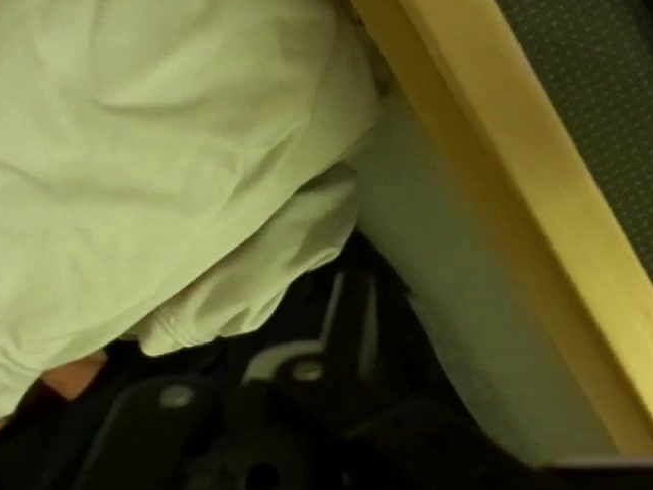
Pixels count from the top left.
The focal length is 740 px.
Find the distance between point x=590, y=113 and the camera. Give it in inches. From the lens, point x=590, y=113 is about 53.4 inches away.
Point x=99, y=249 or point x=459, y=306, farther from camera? Of point x=99, y=249 and point x=459, y=306, the more remote from the camera is point x=459, y=306.
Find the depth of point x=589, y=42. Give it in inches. Point x=589, y=42 has a depth from the camera of 52.2 inches.
